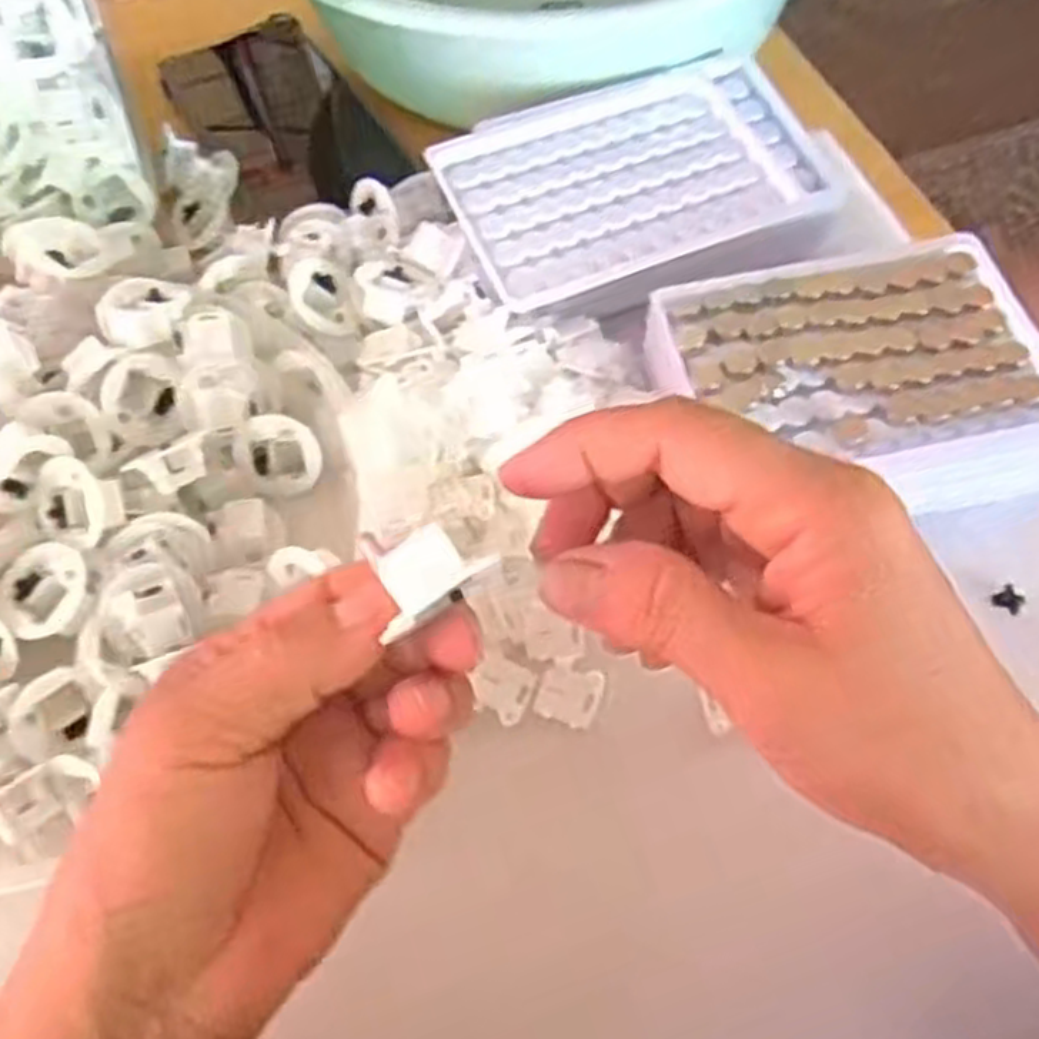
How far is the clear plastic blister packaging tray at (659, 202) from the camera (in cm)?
42.8
